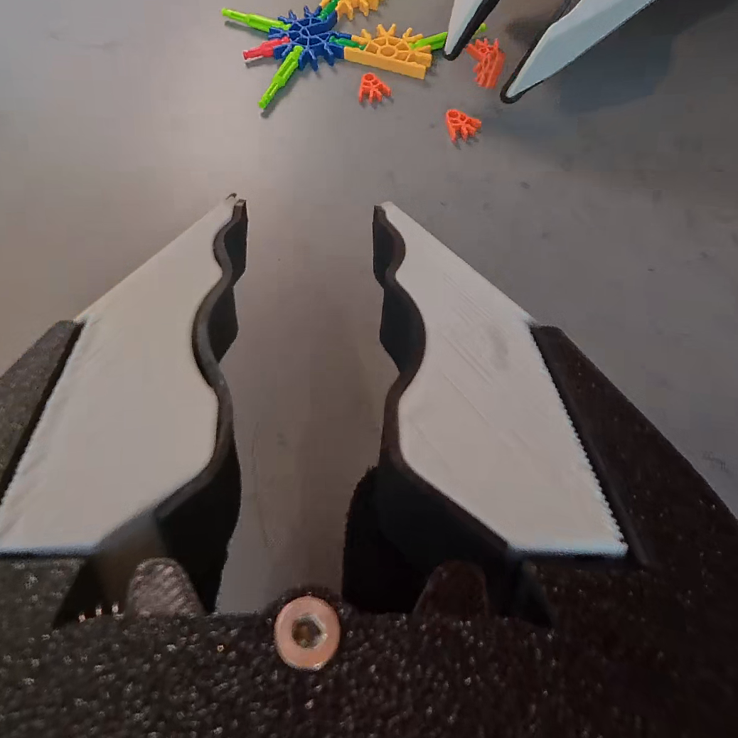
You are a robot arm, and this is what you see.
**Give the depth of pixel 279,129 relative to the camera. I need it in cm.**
Depth: 22.0 cm.

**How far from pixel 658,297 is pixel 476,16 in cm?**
About 11.9 cm.

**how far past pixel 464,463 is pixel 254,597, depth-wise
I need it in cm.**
Close to 8.2 cm.

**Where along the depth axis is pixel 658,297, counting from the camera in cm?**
Looks like 19.3 cm.

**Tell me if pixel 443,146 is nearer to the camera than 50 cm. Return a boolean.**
true

